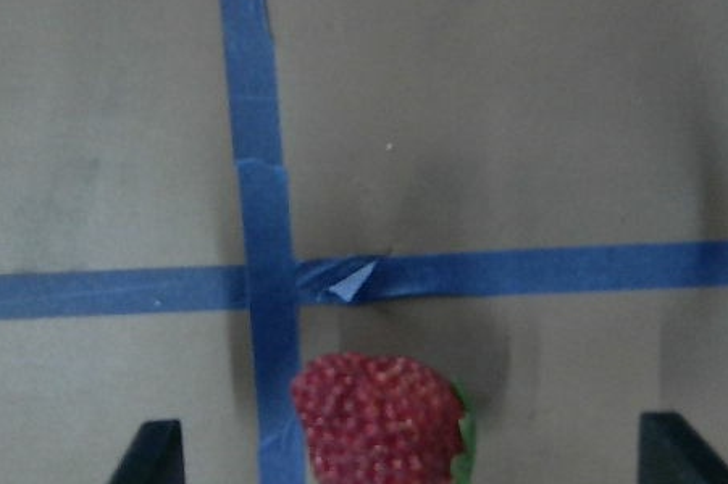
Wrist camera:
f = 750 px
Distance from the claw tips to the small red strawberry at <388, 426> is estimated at 2.5 centimetres.
